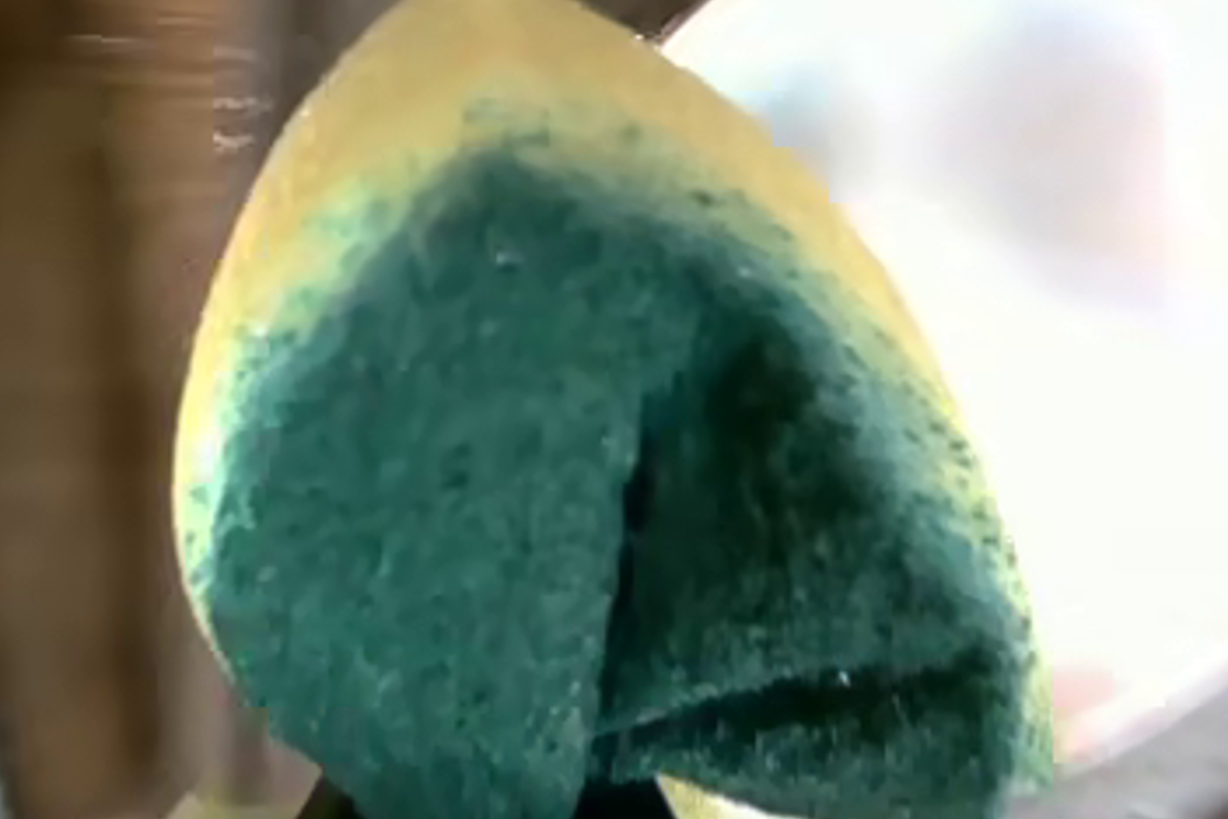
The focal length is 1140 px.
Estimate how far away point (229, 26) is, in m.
0.148
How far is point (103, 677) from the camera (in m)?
0.194
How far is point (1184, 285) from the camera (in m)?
0.199
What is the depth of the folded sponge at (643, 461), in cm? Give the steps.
True size ~ 4.7 cm
Edges: (303, 751), (876, 264)
Size in the image = sqrt((876 - 303)**2 + (751 - 264)**2) = 752 px
Depth = focal length * true size / size in the image = 1140 * 4.7 / 752 = 7.1 cm
